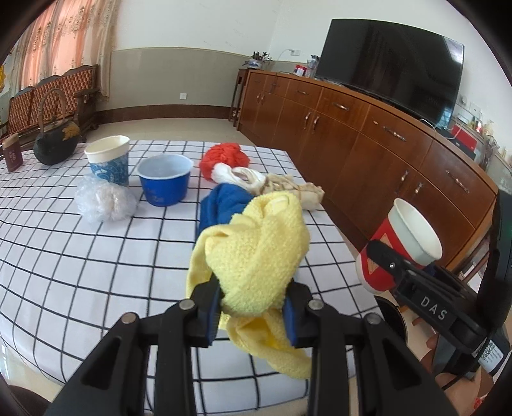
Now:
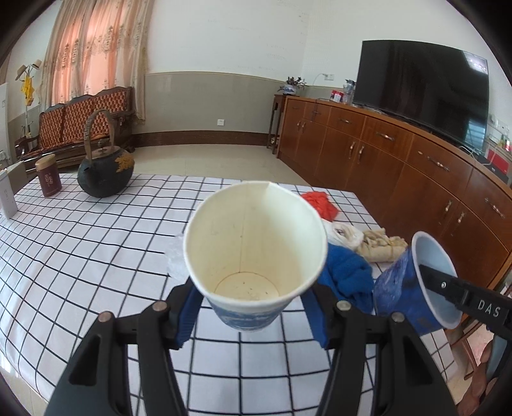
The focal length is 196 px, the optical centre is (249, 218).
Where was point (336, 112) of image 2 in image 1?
[294, 84]
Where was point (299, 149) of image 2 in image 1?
[258, 121]
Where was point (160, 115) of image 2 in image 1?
[124, 91]
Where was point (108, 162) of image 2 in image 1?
[56, 132]
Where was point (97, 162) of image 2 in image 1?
[48, 133]
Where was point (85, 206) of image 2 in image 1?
[38, 173]
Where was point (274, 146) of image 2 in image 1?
[235, 118]
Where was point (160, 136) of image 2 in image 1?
[123, 111]
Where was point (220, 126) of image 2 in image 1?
[183, 100]
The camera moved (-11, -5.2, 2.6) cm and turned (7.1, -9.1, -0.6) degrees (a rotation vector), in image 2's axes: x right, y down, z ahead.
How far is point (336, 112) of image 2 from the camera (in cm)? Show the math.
Same point in image 1: (294, 84)
Lens distortion: too large to triangulate
Depth by eye: about 122.2 cm
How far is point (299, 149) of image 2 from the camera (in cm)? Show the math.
Same point in image 1: (258, 121)
Lens distortion: too large to triangulate
Depth by eye: about 177.8 cm
